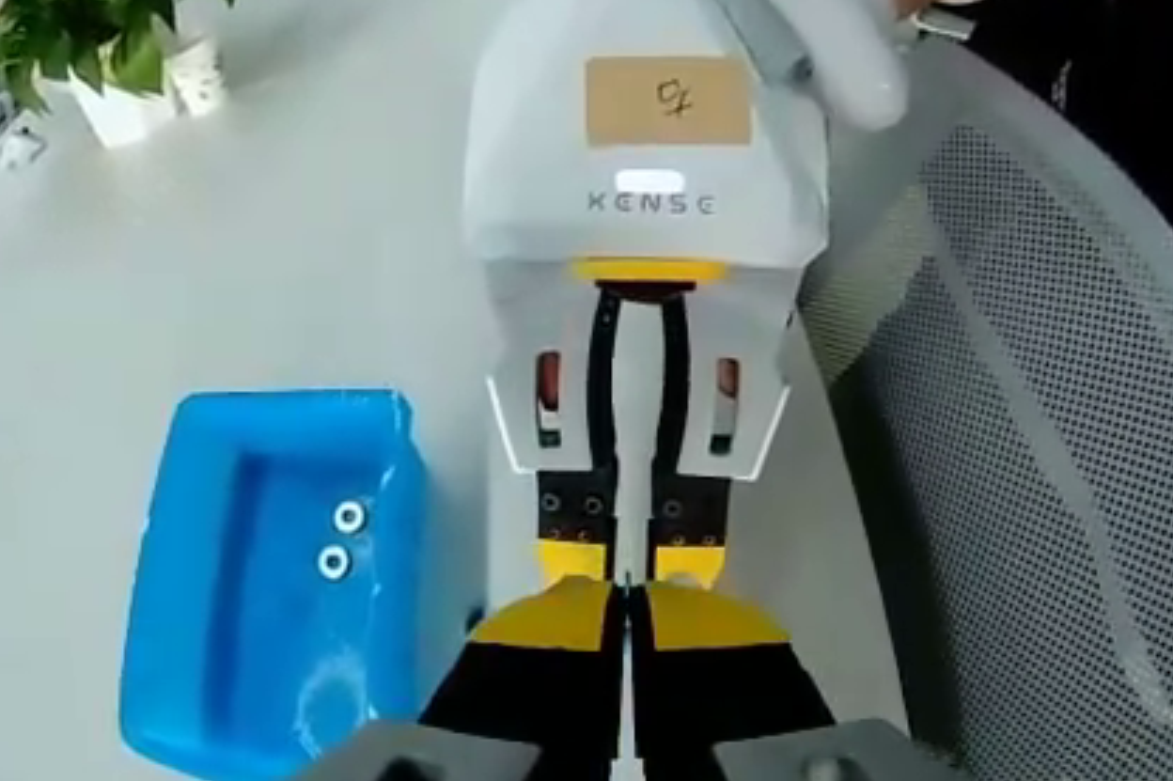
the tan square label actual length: 2.4 centimeters
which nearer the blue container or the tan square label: the tan square label
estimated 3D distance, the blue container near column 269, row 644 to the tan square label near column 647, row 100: 26.0 centimeters
